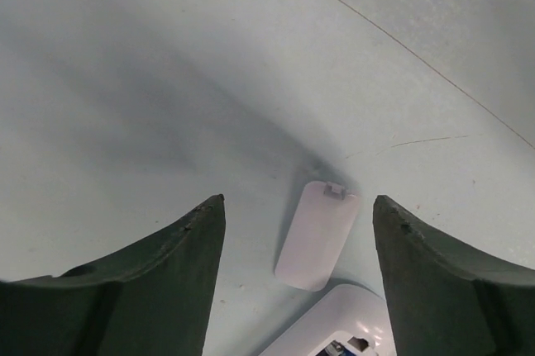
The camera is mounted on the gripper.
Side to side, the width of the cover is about 2.8 centimeters.
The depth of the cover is 17.5 centimeters.
